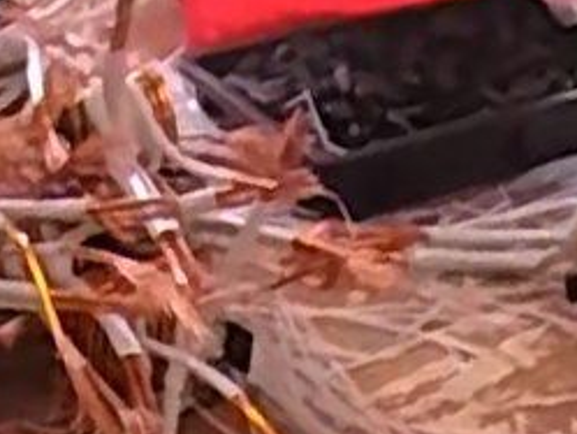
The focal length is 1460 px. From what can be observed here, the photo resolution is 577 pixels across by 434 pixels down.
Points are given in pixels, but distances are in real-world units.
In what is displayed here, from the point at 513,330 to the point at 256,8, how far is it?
667mm

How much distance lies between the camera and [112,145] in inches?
32.79

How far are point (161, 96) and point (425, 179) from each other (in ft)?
0.747

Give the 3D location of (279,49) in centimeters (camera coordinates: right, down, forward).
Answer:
(-0.8, -14.2, 124.5)

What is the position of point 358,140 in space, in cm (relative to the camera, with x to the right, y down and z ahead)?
(5.3, -5.9, 112.4)

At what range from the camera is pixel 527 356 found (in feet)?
3.146

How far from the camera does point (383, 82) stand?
1236 mm

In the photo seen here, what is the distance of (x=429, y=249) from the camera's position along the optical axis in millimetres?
1030

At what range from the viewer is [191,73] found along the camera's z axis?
47.25 inches

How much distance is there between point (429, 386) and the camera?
91.6 centimetres

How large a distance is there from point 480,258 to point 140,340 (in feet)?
1.003

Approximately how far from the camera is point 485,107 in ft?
3.795

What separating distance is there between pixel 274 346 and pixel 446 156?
0.235 m

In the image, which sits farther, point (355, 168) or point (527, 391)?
point (355, 168)

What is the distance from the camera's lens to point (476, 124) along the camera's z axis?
1.102 m

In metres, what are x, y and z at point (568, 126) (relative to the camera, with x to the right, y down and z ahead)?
(0.225, -0.072, 1.180)

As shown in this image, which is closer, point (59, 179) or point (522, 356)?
point (59, 179)

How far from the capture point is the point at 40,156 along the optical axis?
0.849 metres

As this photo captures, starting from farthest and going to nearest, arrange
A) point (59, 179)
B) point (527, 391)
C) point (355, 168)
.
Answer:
point (355, 168) > point (527, 391) > point (59, 179)

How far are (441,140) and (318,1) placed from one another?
0.536m

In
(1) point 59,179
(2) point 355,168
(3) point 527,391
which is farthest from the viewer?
(2) point 355,168

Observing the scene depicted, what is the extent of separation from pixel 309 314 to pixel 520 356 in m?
0.141
